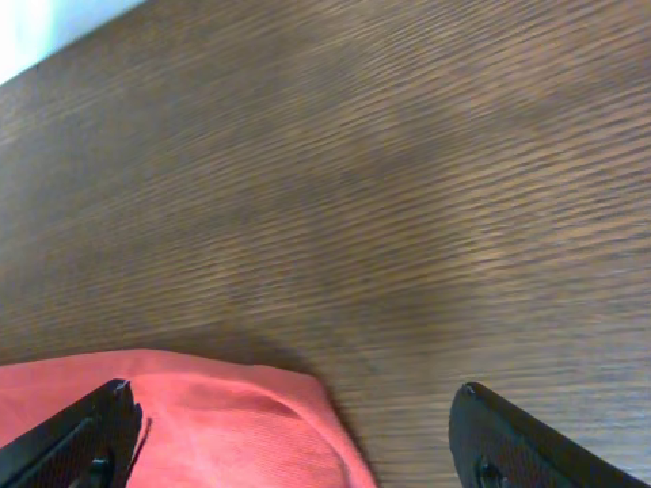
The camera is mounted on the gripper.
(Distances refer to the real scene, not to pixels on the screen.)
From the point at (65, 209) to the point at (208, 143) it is 3.3 inches.
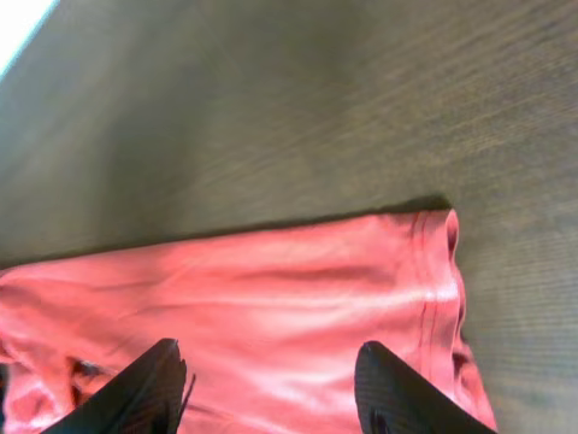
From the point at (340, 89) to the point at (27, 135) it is 16.4 inches.
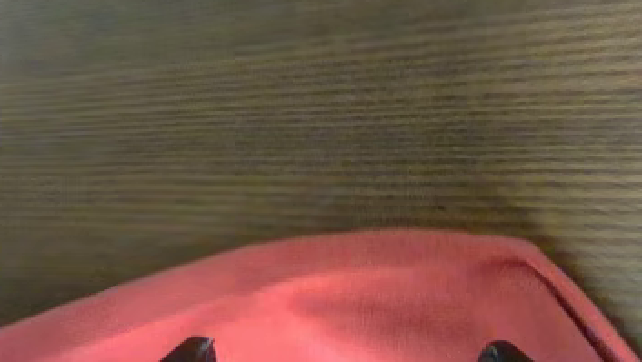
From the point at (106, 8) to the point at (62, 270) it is 3.0 inches.
